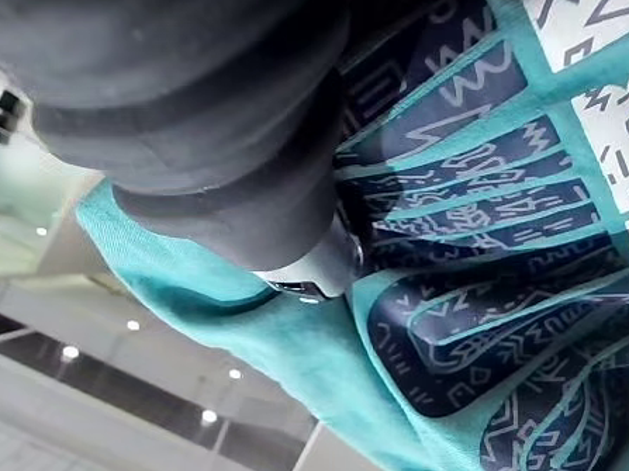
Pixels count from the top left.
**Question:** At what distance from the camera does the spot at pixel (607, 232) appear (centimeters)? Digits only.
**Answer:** 10.0

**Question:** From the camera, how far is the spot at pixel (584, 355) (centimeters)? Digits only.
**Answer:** 11.2

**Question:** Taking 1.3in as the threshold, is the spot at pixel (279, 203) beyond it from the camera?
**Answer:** Yes

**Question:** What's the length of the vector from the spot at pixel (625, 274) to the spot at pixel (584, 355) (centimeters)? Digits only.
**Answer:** 2.4

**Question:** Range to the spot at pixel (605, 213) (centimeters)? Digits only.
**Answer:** 9.7

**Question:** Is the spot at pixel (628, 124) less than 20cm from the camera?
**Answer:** Yes

